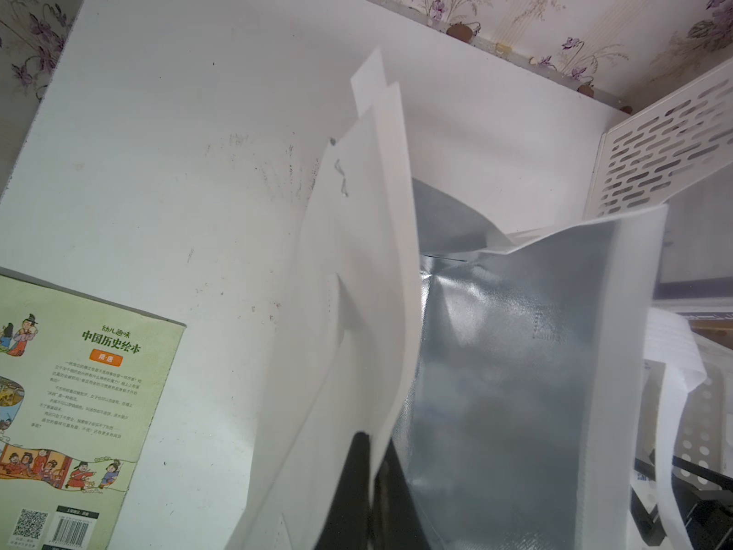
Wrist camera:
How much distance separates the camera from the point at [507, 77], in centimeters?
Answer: Estimated at 43.6 centimeters.
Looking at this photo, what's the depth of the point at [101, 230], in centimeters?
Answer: Looks like 33.2 centimeters.
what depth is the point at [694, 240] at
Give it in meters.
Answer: It's roughly 0.306 meters from the lens.
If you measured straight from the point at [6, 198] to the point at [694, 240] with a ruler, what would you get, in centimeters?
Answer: It's about 70.4 centimeters.
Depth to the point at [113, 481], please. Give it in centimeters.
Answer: That's 31.2 centimeters.
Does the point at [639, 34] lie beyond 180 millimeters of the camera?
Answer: Yes.
